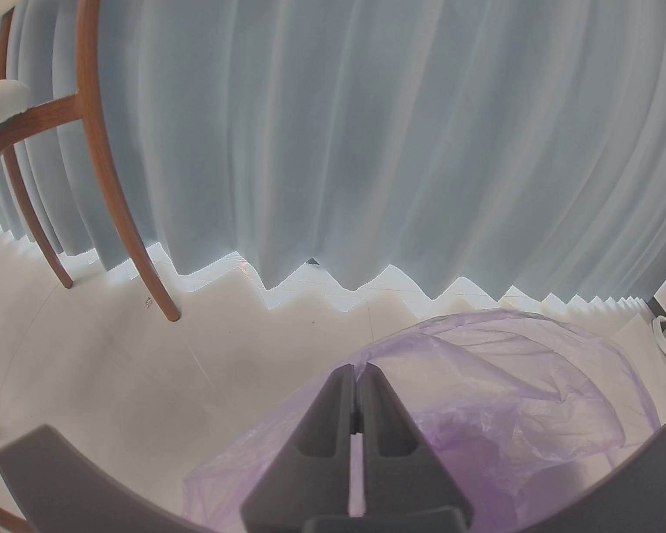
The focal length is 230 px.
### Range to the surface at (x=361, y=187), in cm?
Roughly 33.4 cm.

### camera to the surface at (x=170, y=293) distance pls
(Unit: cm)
That's 42.4 cm.

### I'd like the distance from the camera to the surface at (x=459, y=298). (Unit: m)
I'd estimate 0.545 m.

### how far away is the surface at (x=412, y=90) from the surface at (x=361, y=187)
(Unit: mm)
Looks like 159 mm.

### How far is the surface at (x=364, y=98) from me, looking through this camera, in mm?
The depth is 267 mm.

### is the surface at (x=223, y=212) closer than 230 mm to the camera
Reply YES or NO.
NO

